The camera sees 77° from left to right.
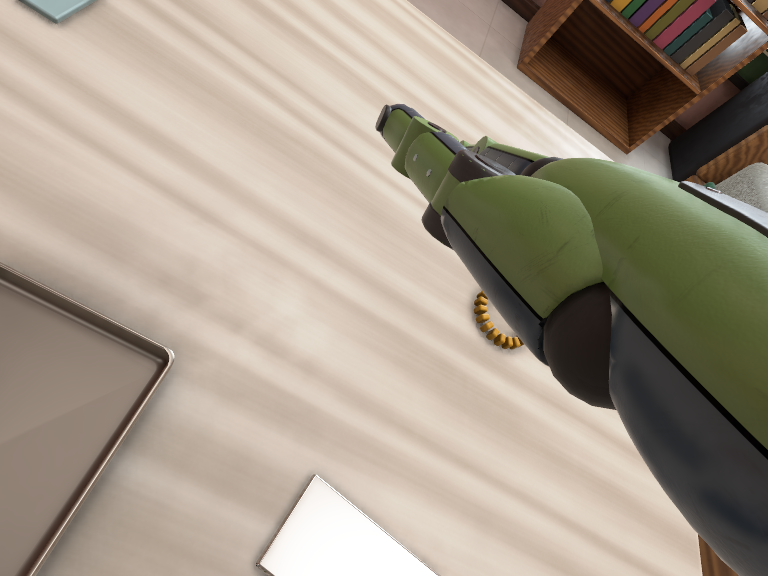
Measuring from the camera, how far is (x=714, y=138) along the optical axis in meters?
2.76

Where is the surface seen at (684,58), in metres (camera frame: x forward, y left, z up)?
(2.363, -1.482, 1.132)

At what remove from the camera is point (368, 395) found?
352 millimetres

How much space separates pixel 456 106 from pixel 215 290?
40.0 centimetres

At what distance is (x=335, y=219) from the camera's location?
41.2cm

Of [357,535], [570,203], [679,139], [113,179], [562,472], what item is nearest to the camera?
[570,203]

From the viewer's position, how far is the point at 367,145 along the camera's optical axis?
47.6cm

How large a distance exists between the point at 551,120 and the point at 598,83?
2.69 meters

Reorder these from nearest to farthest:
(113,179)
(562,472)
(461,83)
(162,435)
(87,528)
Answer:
(87,528)
(162,435)
(113,179)
(562,472)
(461,83)

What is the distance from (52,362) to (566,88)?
2.93 m

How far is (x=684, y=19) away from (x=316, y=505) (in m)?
2.80

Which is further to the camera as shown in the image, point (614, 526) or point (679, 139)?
point (679, 139)

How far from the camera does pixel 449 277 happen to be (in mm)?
449

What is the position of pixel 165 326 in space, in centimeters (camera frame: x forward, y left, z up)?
(30.4, 13.8, -2.4)

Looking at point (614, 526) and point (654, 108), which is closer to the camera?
point (614, 526)

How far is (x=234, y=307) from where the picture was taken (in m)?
0.33

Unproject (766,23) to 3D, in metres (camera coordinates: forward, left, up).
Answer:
(2.179, -1.740, 1.203)

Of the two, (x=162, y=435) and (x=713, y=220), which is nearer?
(x=713, y=220)

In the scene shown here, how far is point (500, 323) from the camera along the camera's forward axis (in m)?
0.45

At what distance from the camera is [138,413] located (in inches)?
10.18

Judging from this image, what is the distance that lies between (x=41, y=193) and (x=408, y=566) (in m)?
0.33

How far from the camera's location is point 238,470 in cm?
28.7

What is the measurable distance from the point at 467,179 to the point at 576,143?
673mm
